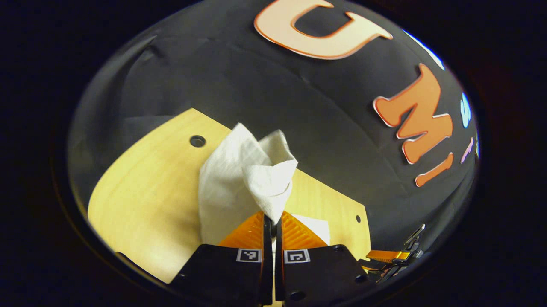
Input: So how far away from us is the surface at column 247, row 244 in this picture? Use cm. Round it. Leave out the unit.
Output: 7
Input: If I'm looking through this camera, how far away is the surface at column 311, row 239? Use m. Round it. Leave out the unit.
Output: 0.08
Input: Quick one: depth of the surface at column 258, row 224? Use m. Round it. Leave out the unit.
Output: 0.10
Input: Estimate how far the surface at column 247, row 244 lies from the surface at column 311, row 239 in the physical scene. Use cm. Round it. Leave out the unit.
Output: 4
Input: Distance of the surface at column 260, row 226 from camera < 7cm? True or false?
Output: False.
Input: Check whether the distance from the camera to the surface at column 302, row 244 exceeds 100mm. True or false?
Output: False.
